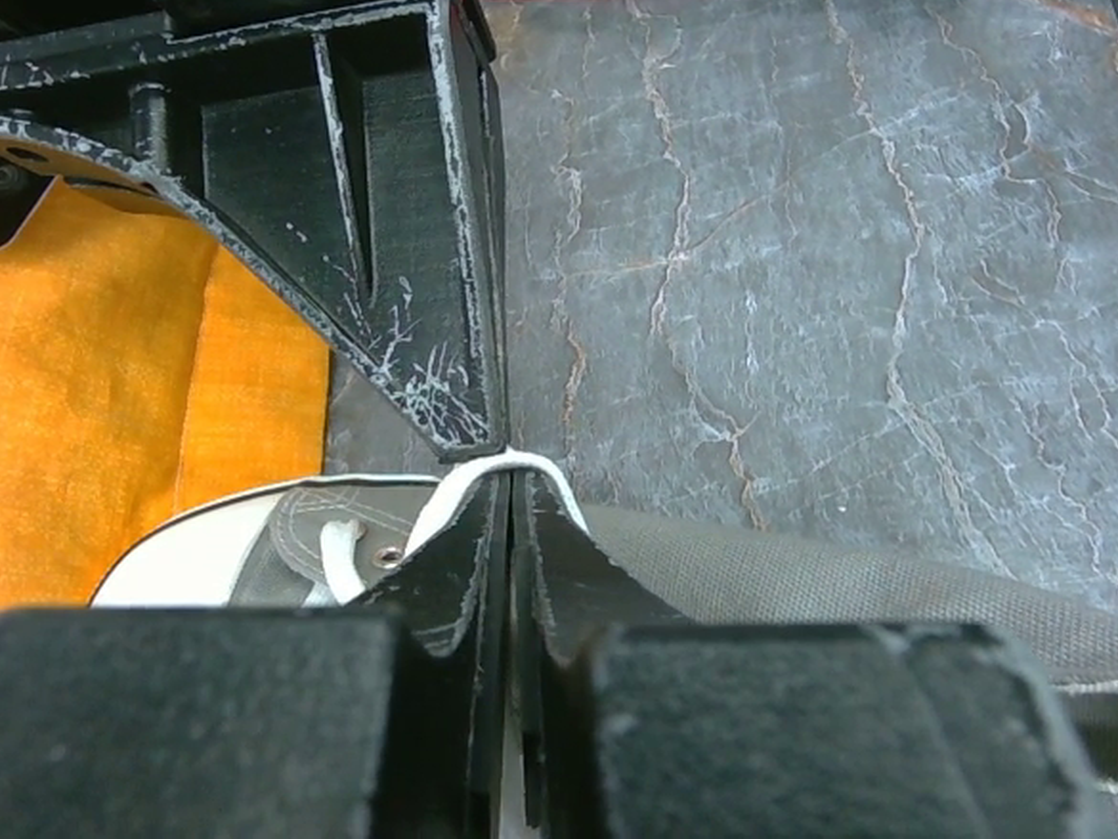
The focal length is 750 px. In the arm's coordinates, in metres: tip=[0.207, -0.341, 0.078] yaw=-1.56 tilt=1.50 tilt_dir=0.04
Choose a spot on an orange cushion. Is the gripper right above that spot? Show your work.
Orange cushion: at (106, 379)
Where the gripper would land: (514, 476)
Error right in the image ~ -0.134 m
Error up in the image ~ 0.060 m
Image right, in the arm's axes = (cos(yaw), sin(yaw)) = (cos(-1.56), sin(-1.56)) = (0.011, -1.000)
Image up, in the arm's axes = (-sin(yaw), cos(yaw)) = (1.000, 0.011)
Move = error right * image right + error up * image up = -0.134 * (0.011, -1.000) + 0.060 * (1.000, 0.011) = (0.059, 0.135) m
New position = tip + move = (0.207, -0.341) + (0.059, 0.135) = (0.266, -0.206) m
Distance to move = sqrt(0.059**2 + 0.135**2) = 0.147 m
Lined up (within 0.02 m)? 0.147 >= 0.02, so no
